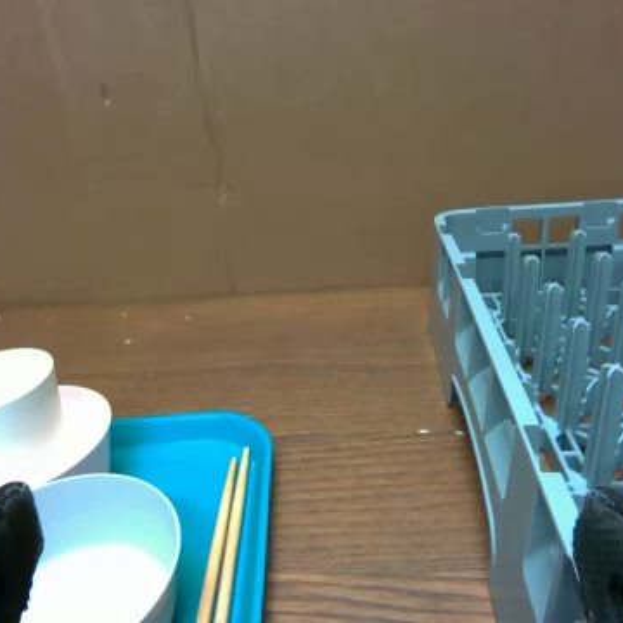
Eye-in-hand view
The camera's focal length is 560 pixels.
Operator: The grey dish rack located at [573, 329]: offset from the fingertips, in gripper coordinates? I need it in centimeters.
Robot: Right by 15.6 centimetres; down by 7.6 centimetres; forward by 22.2 centimetres.
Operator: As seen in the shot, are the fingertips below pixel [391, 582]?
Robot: Nope.
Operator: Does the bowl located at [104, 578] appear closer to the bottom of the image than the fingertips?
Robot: Yep.
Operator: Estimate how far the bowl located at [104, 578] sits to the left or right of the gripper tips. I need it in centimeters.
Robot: Left by 10.9 centimetres.
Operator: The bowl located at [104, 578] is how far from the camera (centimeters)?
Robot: Around 30.1 centimetres.
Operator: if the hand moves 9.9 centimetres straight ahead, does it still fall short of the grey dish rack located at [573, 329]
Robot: Yep.
